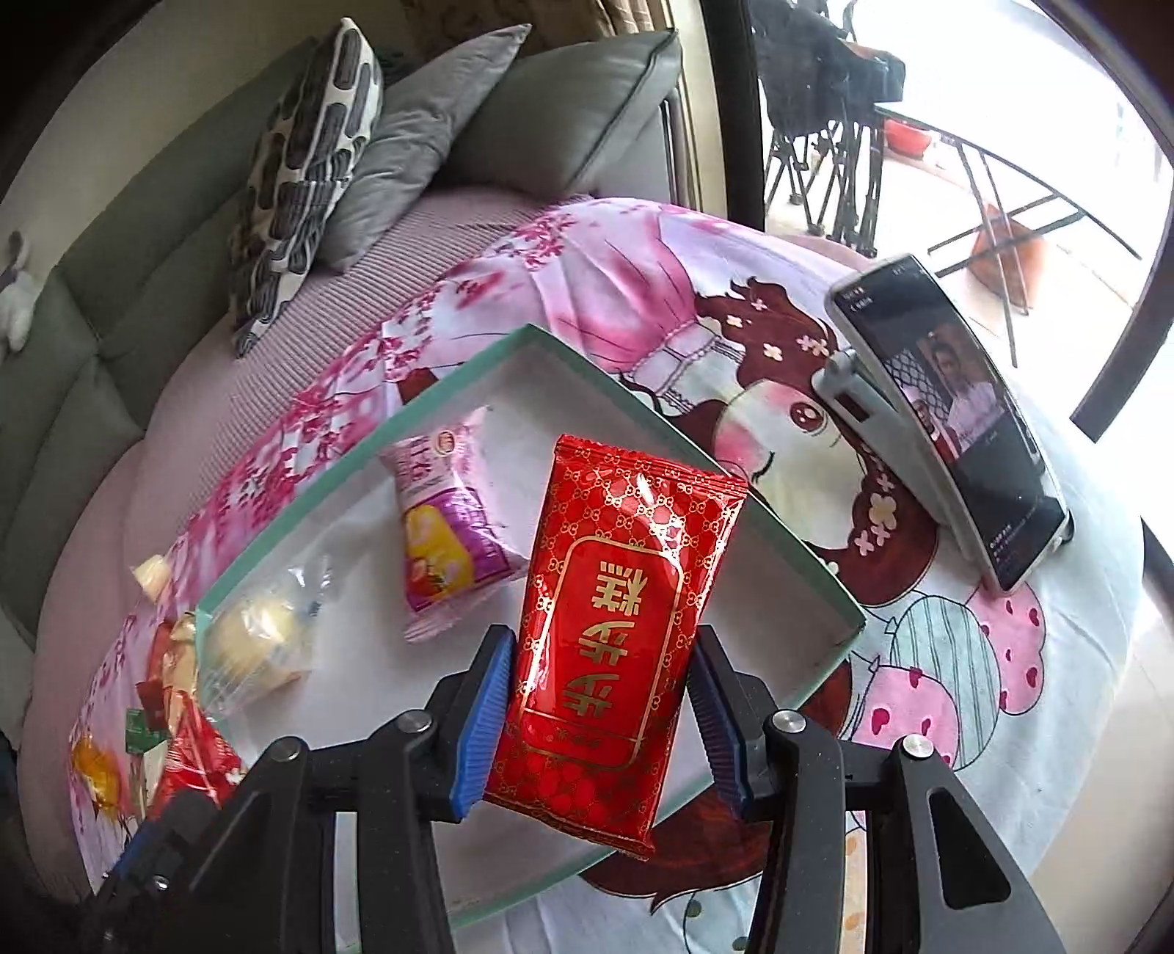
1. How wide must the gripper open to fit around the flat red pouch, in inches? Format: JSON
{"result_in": 1.7}
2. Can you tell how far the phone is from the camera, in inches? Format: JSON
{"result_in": 5.8}
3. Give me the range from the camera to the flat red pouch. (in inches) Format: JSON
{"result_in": 4.3}
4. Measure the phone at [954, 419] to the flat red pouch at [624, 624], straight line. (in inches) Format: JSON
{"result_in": 6.7}
